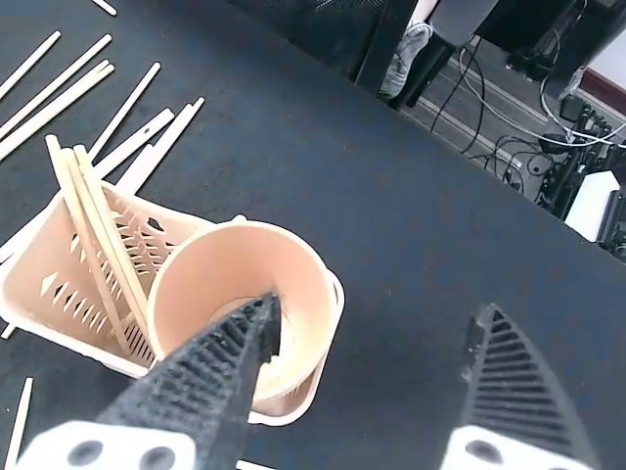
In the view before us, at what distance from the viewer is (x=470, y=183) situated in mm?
451

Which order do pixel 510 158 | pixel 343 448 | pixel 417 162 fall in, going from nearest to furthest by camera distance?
pixel 343 448 < pixel 417 162 < pixel 510 158

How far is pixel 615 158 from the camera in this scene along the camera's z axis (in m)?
1.31

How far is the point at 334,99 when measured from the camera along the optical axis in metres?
0.46

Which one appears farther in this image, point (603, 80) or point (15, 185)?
point (603, 80)

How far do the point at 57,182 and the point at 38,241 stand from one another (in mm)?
186

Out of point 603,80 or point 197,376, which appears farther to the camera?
point 603,80

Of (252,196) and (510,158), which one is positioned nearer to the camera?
(252,196)

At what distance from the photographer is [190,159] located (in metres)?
0.41

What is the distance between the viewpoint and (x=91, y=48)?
1.416 ft

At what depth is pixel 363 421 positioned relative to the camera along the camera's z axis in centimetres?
34.4

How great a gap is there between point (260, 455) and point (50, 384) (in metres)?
0.16

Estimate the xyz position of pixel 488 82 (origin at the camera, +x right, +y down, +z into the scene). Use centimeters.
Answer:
(62.5, -50.7, 154.1)

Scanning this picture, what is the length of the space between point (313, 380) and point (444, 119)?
1.40 m

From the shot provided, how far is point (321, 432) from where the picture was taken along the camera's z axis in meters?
0.34

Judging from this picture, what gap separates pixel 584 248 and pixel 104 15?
53.5 centimetres

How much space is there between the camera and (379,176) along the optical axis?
17.12 inches

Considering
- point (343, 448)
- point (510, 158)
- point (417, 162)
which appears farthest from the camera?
point (510, 158)

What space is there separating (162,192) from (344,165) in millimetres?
171

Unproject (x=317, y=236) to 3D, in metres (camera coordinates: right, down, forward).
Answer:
(0.009, 0.006, 0.401)

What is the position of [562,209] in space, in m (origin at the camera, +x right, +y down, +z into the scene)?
(0.731, -0.059, 1.278)

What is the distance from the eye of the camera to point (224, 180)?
404mm

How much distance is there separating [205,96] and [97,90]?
0.10m
